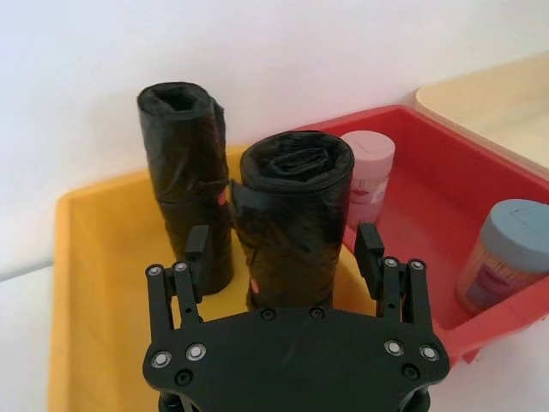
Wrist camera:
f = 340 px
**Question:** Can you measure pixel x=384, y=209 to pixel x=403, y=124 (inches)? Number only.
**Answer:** 4.3

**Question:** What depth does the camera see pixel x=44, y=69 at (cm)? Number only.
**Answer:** 22.4

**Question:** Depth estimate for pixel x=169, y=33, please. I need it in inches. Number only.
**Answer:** 9.8

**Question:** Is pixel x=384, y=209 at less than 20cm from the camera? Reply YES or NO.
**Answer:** NO

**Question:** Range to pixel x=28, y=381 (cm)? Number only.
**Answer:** 23.7

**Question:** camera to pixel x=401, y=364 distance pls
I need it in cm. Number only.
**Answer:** 9.8

